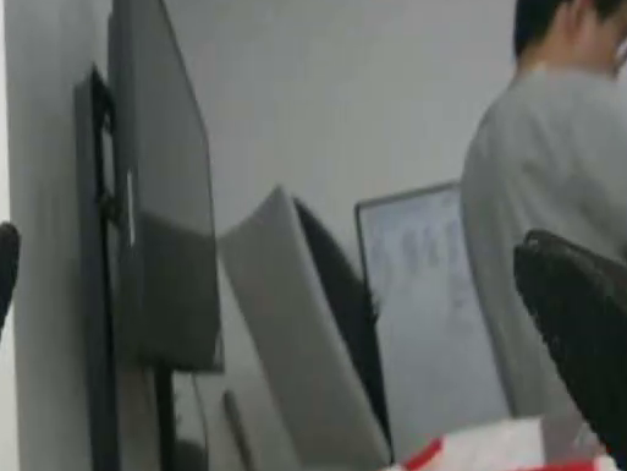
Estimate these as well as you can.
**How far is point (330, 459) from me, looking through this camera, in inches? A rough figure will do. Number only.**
75

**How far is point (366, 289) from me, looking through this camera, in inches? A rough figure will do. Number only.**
76

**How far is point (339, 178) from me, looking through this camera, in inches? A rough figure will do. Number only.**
118

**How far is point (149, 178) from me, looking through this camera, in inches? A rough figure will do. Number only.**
36

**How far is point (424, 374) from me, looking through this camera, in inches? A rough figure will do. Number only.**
102

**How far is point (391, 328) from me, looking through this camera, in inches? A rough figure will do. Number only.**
102

